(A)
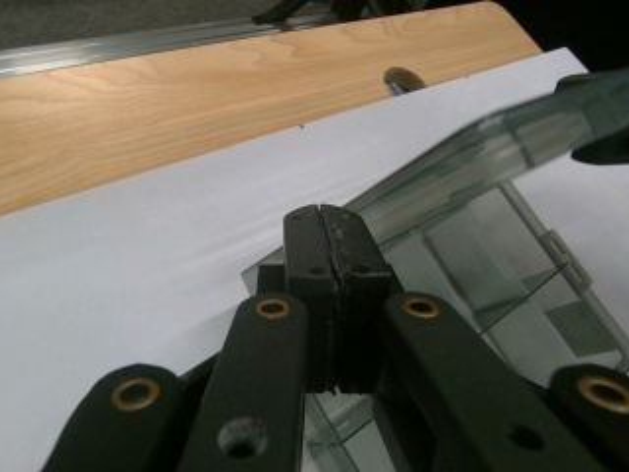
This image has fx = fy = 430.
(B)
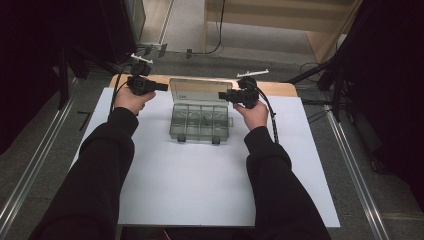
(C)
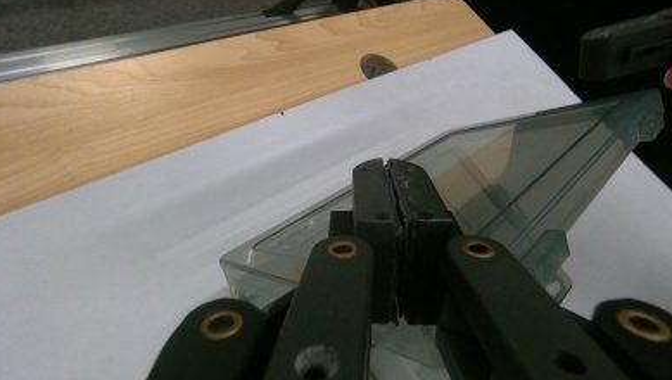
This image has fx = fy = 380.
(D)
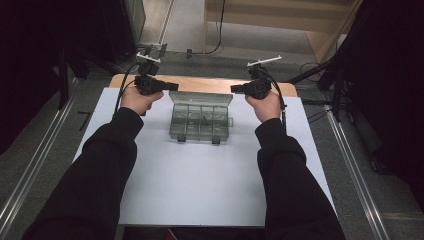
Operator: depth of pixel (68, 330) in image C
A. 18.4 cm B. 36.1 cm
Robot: A.
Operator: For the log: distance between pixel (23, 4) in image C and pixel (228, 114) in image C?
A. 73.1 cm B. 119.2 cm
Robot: B.
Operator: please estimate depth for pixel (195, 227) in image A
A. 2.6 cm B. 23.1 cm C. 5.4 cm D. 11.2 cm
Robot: B.
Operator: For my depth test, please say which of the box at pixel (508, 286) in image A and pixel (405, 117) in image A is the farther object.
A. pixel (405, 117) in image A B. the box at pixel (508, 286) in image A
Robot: A.
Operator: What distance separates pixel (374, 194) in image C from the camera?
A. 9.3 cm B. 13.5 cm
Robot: A.
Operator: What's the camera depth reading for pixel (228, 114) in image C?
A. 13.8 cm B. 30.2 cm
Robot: B.
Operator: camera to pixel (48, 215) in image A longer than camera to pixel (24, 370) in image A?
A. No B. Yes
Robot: B.
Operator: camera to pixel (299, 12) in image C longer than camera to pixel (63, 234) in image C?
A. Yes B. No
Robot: A.
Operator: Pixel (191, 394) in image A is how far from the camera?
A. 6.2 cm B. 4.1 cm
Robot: A.
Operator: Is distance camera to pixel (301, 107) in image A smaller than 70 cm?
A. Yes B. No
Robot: A.
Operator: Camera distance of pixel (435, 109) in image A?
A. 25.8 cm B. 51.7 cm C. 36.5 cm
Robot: C.
